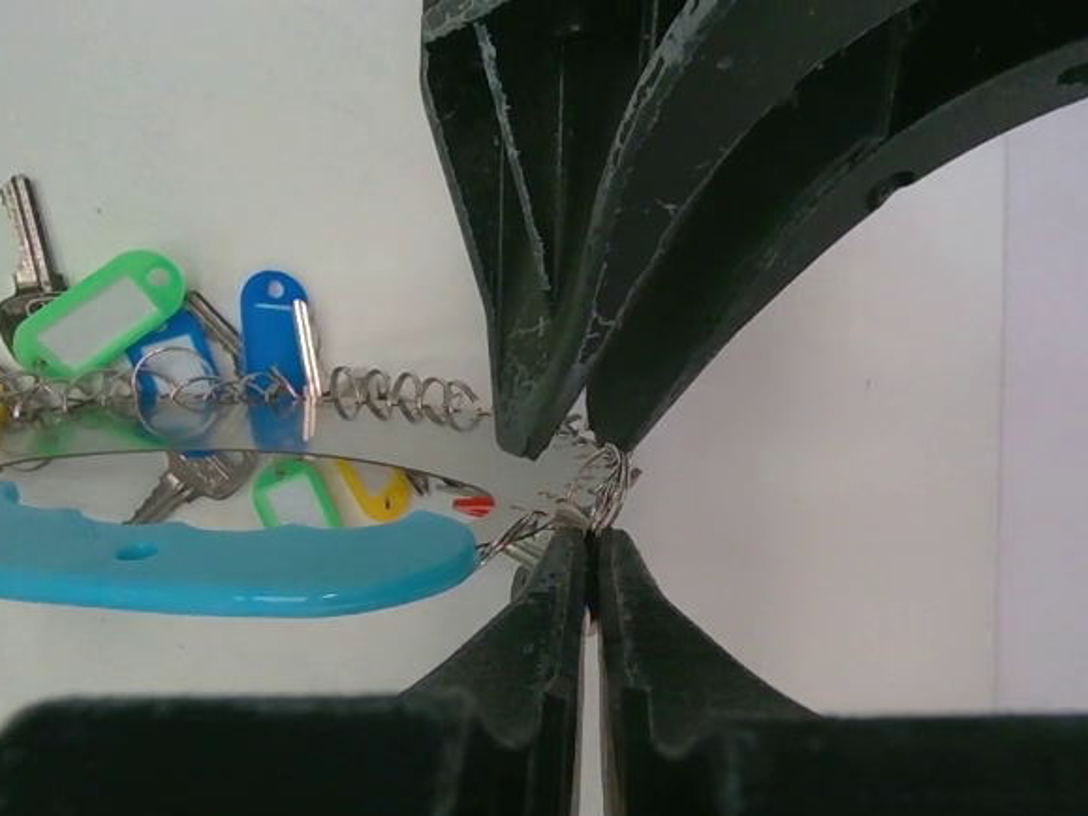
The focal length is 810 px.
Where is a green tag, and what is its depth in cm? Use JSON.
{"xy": [104, 314], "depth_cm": 23.3}
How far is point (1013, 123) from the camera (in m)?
0.118
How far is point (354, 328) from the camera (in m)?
0.288
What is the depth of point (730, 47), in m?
0.092
